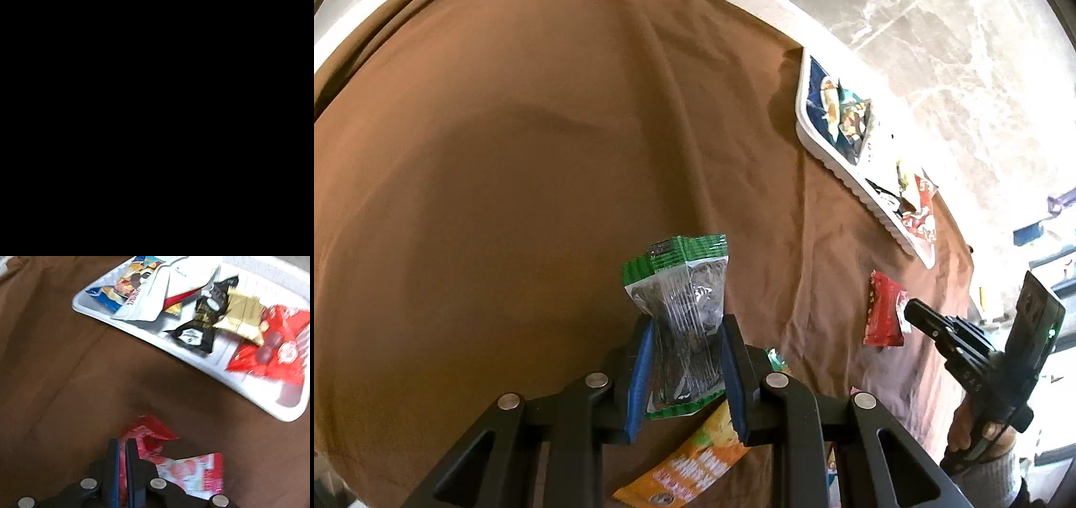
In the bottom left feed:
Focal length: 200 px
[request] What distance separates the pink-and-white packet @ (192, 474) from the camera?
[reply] Roughly 13.2cm from the viewpoint.
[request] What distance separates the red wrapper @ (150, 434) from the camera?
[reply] Roughly 15.8cm from the viewpoint.
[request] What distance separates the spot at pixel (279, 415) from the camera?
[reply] Roughly 13.5cm from the viewpoint.
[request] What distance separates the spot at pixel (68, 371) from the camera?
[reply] Roughly 20.3cm from the viewpoint.
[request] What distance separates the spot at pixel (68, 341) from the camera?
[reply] Roughly 22.5cm from the viewpoint.
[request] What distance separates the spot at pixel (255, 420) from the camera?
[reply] Roughly 16.3cm from the viewpoint.
